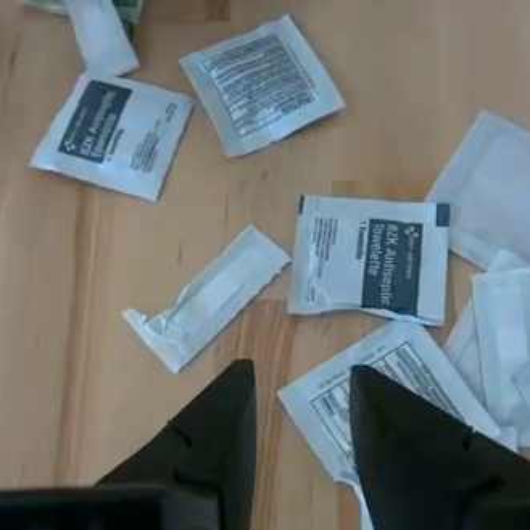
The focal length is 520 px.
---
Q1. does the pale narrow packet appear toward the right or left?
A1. Left

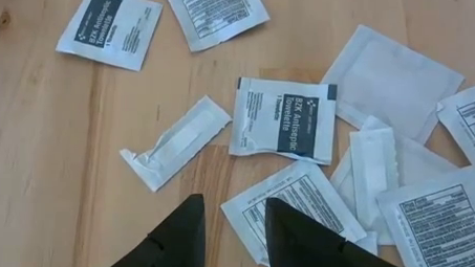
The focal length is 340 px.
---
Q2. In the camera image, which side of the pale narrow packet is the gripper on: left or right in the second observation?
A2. Right

